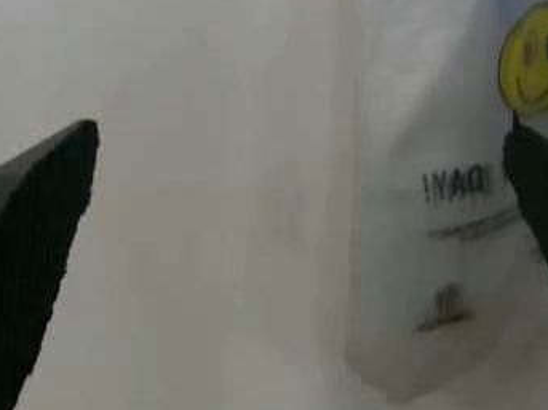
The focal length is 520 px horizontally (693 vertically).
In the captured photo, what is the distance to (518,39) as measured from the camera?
32.4cm

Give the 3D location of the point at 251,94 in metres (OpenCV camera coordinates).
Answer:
(-0.014, -0.053, 0.329)

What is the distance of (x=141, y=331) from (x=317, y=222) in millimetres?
135

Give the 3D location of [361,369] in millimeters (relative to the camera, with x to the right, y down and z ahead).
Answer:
(60, 83, 365)

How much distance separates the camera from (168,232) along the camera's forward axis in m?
0.347

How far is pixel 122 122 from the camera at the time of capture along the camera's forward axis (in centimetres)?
32.2

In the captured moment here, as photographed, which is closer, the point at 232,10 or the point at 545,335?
the point at 232,10

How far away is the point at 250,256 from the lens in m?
0.360

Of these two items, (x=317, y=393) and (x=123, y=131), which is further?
(x=317, y=393)

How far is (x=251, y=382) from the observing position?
1.279 ft

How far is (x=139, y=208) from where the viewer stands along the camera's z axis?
0.339 metres

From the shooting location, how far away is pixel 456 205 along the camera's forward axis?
33.9 centimetres

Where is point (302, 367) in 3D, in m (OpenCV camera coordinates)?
(0.021, 0.089, 0.392)

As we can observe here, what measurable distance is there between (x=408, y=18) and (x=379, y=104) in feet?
0.136

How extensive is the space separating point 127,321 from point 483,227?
0.245 meters

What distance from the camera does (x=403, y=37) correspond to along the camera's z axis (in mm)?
304

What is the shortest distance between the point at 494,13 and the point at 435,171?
0.081m

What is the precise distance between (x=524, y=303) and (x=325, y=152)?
16.1 cm

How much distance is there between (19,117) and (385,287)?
9.59 inches

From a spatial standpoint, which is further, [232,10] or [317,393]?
[317,393]

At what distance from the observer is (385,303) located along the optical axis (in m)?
0.343
